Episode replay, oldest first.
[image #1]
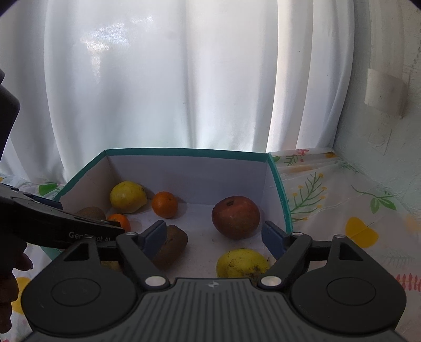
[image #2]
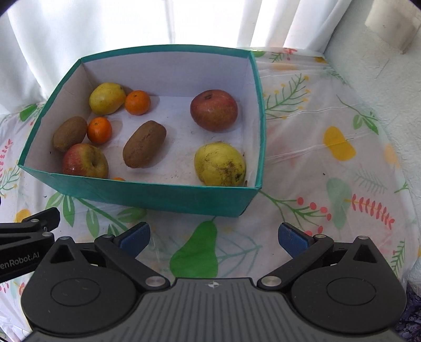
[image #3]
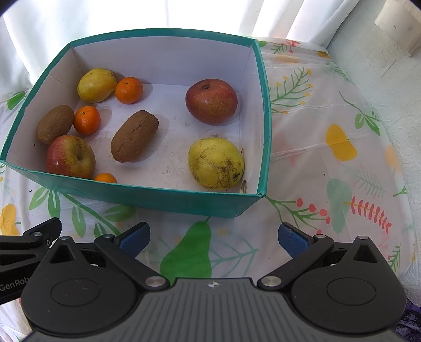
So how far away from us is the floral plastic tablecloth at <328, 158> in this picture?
275mm.

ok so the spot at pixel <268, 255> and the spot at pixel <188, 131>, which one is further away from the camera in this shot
The spot at pixel <188, 131>.

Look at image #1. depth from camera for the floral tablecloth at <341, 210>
312mm.

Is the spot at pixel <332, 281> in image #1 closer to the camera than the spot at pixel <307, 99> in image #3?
Yes.

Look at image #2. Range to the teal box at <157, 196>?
178mm.

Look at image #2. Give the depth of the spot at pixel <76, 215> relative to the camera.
237mm.

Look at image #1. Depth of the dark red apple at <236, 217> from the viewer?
257mm.

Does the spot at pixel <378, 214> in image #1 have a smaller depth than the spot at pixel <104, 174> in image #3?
No.

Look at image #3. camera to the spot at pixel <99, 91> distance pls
240mm.

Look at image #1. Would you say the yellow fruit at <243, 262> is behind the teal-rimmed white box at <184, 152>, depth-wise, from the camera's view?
No.

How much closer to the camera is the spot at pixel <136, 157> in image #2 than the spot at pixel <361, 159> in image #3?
44mm.

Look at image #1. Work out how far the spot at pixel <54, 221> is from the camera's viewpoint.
80mm.

